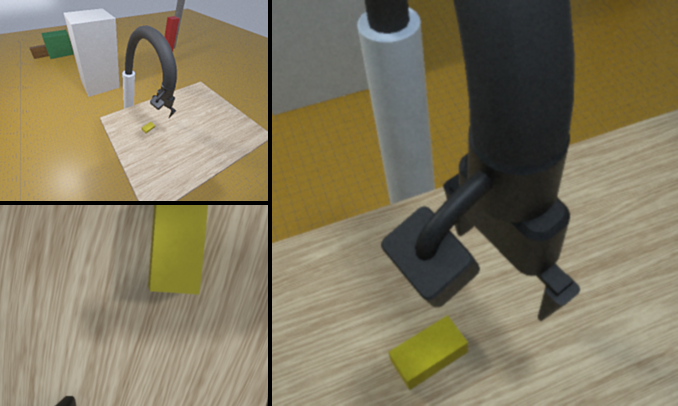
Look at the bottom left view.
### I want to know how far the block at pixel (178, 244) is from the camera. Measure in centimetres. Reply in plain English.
Relative to the camera, the block at pixel (178, 244) sits at a depth of 17.9 centimetres.

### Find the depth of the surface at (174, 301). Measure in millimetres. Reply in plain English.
From where the picture was taken, the surface at (174, 301) is about 210 millimetres away.

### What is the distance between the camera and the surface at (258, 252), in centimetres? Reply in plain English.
Relative to the camera, the surface at (258, 252) sits at a depth of 20.2 centimetres.

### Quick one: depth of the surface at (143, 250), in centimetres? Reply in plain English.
Measured from the camera, the surface at (143, 250) is 20.1 centimetres away.

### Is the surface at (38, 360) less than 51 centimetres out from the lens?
Yep.

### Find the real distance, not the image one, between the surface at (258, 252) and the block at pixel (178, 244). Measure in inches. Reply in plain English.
The real-world distance between the surface at (258, 252) and the block at pixel (178, 244) is approximately 2.8 inches.

